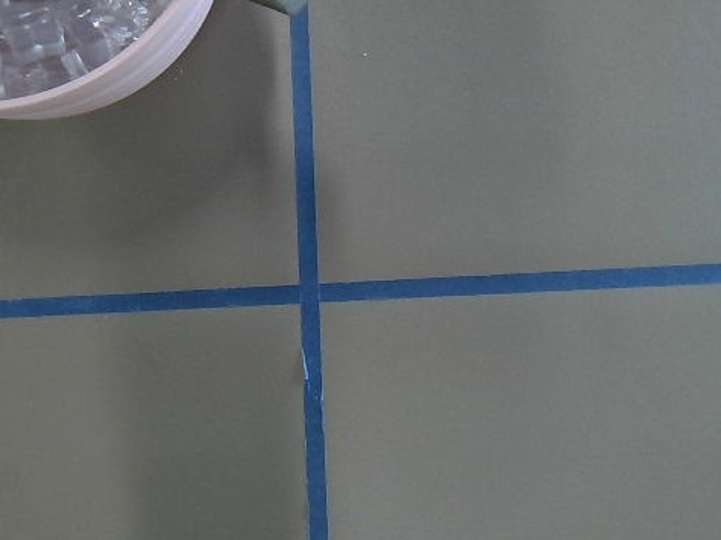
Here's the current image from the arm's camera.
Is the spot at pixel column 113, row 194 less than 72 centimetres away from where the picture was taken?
Yes.
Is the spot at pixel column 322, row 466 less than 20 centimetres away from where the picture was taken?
No.
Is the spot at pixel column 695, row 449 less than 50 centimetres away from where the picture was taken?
Yes.
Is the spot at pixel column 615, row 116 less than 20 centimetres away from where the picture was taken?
No.
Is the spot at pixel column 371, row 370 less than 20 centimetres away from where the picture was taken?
No.
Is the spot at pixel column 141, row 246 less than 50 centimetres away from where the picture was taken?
Yes.
